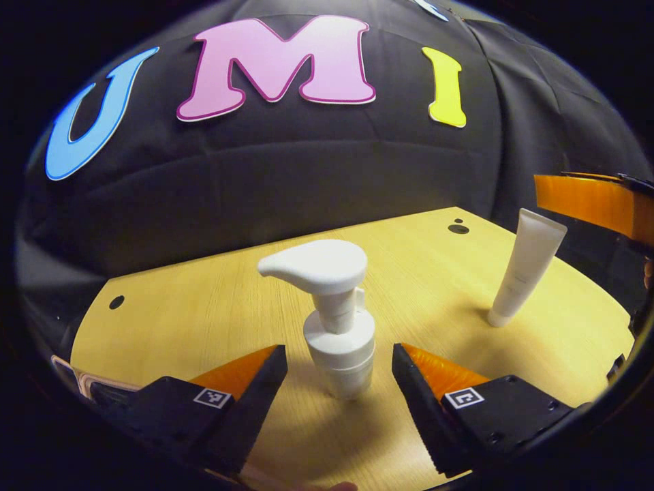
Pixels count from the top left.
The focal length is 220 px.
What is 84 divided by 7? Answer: 84 divided by 7 is 12.
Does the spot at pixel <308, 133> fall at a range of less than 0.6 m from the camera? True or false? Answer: true
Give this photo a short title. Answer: Gripper reaching for a pump bottle
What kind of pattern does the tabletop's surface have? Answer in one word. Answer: Woodgrain
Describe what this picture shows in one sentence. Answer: A gripper with black and orange fingers is around a white pump bottle on a light wooden table, with a white tube to the right and large colorful letters on a black cloth behind.
